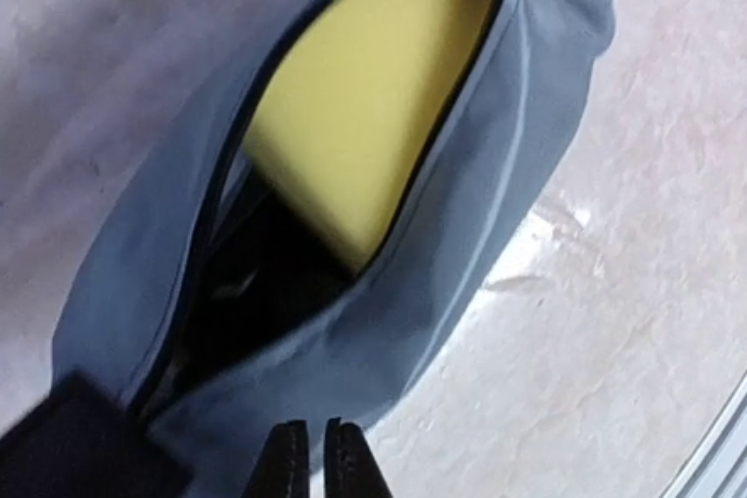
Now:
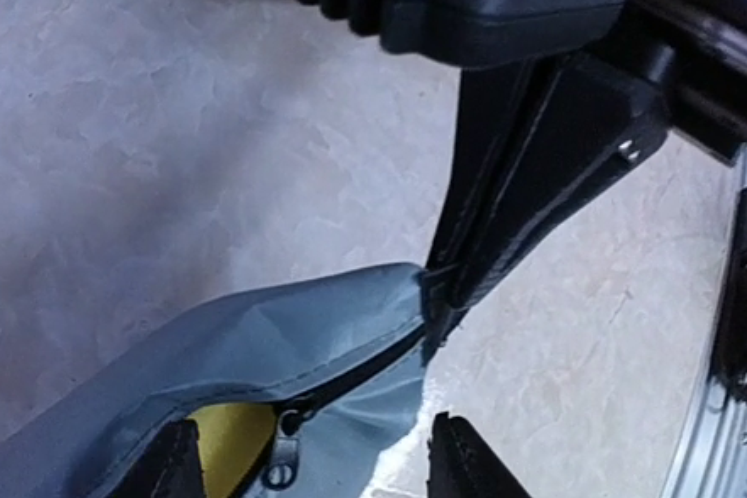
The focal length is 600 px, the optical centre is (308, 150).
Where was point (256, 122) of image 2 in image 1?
out of view
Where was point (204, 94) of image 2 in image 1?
out of view
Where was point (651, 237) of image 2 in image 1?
out of view
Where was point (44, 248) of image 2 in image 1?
out of view
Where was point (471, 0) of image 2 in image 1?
moved
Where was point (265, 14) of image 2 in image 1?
out of view
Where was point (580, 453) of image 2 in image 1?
[716, 217]
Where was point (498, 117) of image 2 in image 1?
out of view
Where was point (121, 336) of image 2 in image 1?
out of view
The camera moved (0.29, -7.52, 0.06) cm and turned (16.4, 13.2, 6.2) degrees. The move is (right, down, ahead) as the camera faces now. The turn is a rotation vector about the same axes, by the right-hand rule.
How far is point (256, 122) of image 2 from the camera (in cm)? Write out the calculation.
Match in image 1: out of view, so can't triangulate
Estimated depth ≈ 28.4 cm
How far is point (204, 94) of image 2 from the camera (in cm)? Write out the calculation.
Match in image 1: out of view, so can't triangulate
Estimated depth ≈ 28.0 cm
